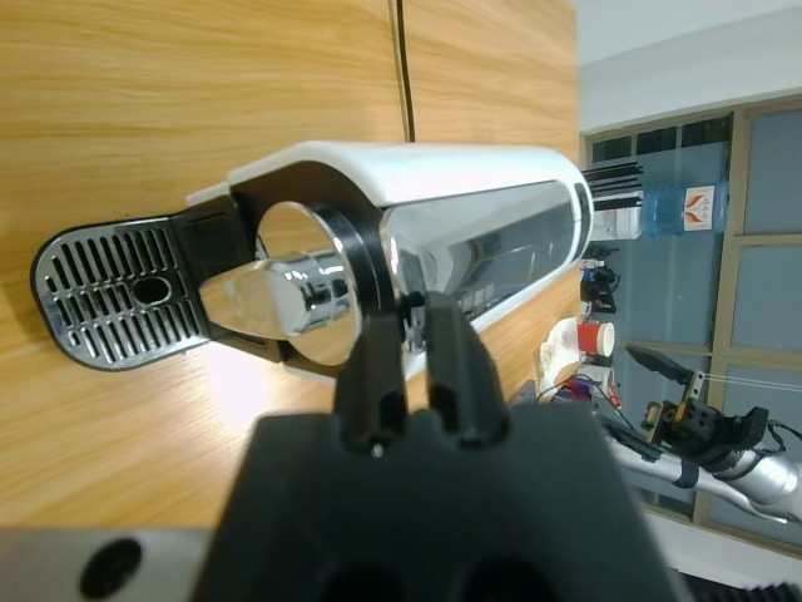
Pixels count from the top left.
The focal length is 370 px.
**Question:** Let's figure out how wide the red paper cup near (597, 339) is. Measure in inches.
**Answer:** Around 3.2 in, I'd say.

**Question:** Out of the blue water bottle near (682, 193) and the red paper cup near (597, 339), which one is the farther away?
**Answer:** The blue water bottle, it's more distant.

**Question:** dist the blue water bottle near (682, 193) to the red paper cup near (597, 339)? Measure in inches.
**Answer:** 44.8 in or so.

